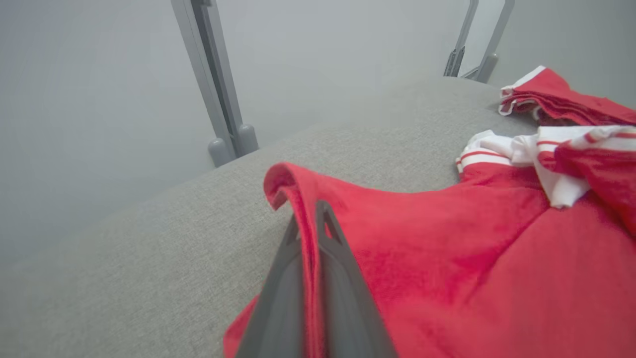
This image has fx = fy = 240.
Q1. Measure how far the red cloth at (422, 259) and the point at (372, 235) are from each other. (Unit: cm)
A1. 3.1 centimetres.

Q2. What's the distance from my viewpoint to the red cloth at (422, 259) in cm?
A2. 14.5 centimetres.

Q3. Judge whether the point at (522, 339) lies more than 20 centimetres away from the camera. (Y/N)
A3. N.

